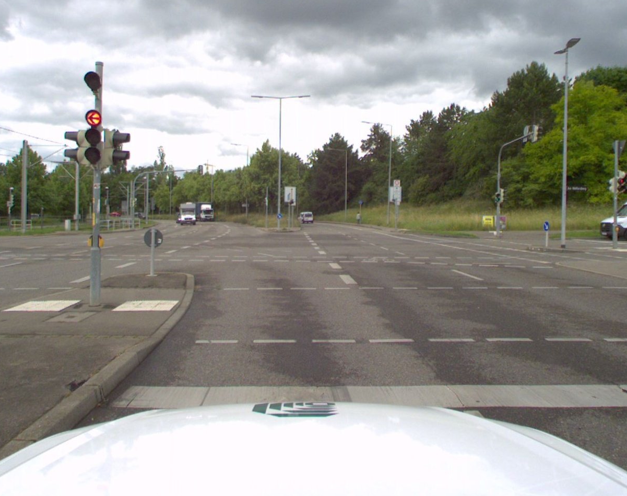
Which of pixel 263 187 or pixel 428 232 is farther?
pixel 263 187

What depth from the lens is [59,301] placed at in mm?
8400

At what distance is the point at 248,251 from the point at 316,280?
9.92m

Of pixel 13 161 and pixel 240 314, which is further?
pixel 13 161

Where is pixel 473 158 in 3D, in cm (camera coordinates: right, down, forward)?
(1944, -1092, 6261)

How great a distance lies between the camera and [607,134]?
45.5 meters

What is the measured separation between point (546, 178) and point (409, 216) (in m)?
15.7

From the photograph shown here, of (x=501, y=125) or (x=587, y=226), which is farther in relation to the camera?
(x=501, y=125)

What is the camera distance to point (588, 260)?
1593 centimetres

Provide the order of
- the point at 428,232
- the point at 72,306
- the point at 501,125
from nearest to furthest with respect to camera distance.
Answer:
the point at 72,306 → the point at 428,232 → the point at 501,125

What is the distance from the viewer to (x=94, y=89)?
755 centimetres

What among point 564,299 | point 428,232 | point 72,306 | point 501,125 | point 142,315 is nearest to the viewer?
point 142,315

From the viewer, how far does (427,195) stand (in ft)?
233

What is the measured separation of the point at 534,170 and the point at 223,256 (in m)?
39.8

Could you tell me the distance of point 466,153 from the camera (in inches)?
2369

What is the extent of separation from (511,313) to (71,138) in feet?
23.9

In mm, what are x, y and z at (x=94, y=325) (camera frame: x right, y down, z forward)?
(-2916, 1012, 6650)

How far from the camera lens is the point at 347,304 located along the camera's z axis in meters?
8.42

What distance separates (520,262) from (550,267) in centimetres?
158

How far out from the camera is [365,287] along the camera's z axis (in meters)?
10.4

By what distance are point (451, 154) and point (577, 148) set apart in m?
22.3

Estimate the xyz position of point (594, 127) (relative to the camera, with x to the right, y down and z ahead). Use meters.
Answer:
(24.64, -10.50, 45.29)

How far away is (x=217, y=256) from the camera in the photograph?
17.9 metres
